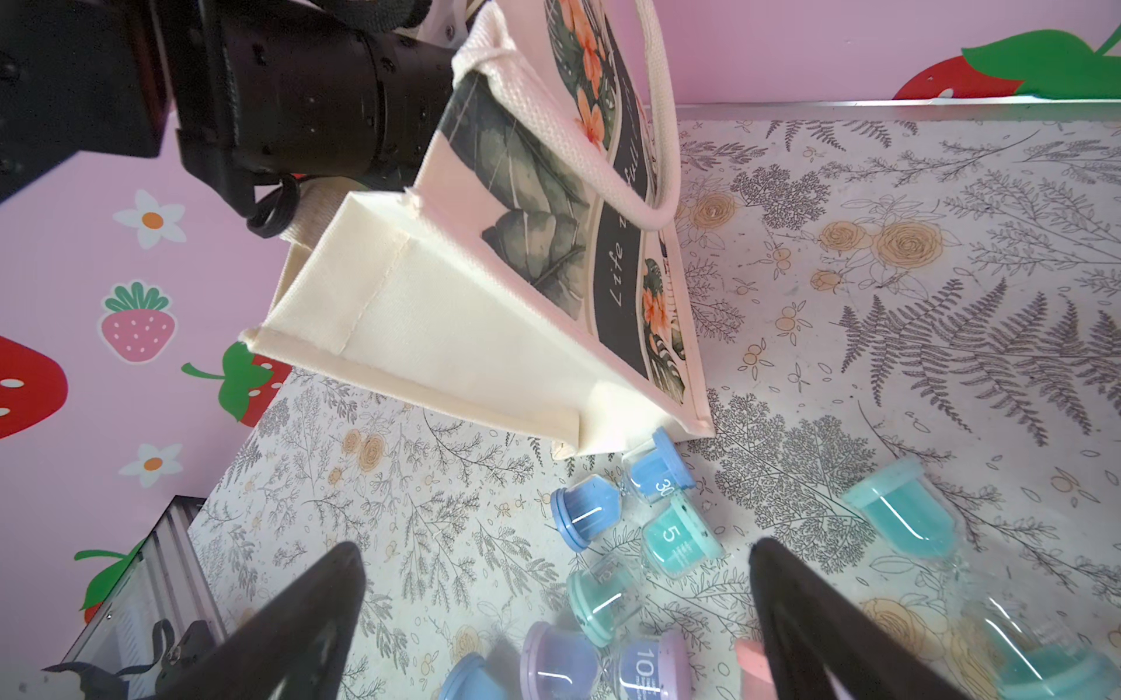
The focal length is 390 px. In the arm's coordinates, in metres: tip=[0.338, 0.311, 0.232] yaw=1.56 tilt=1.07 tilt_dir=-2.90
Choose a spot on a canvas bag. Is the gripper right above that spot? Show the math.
Canvas bag: pixel (539, 300)
Spot straight below the gripper: (691, 588)
Offset right in the picture: about -0.010 m
Offset up in the picture: about 0.083 m
Picture right, in the arm's axes = (cos(yaw), sin(yaw)) = (cos(1.56), sin(1.56)) = (0.011, 1.000)
Picture up, in the arm's axes = (-sin(yaw), cos(yaw)) = (-1.000, 0.011)
Move = offset right * picture right + offset up * picture up = -0.010 * (0.011, 1.000) + 0.083 * (-1.000, 0.011) = (-0.083, -0.009) m
Target = tip + move = (0.338, 0.311) + (-0.083, -0.009) = (0.255, 0.302) m
Distance to move = sqrt((-0.083)^2 + (-0.009)^2) = 0.083 m
Lined up (within 0.02 m)? 0.083 >= 0.02, so no
